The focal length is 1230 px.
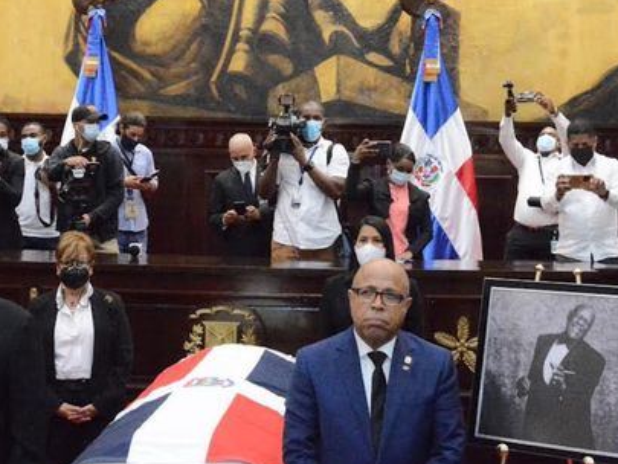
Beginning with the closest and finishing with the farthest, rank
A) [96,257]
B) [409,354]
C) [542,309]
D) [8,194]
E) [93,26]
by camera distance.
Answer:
[409,354] → [542,309] → [96,257] → [8,194] → [93,26]

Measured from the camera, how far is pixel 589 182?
25.2ft

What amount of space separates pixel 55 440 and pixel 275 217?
3.11m

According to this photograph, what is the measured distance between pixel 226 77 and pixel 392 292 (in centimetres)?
733

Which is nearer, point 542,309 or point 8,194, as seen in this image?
point 542,309

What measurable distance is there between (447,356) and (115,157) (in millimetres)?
4291

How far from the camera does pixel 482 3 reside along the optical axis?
1115 centimetres

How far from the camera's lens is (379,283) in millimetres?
4123

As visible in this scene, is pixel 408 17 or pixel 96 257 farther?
pixel 408 17

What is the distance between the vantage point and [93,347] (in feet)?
19.0

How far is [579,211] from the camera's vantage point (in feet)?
26.6

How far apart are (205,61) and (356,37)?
140 cm

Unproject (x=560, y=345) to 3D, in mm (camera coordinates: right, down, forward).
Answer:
(1061, 479, 5249)

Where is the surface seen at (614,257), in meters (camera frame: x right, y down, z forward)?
(1.97, 0.16, 8.06)

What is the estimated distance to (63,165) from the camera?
7.96 meters

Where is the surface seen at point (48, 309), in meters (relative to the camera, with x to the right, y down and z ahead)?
(-1.24, 0.37, 5.79)

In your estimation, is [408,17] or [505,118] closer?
[505,118]

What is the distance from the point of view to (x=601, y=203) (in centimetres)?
808

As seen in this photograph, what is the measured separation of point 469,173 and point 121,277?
13.5 ft

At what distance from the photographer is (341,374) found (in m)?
4.13

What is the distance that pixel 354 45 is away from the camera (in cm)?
1117

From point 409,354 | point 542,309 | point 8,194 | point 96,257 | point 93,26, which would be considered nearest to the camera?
point 409,354

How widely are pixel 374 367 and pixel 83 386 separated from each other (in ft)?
6.81
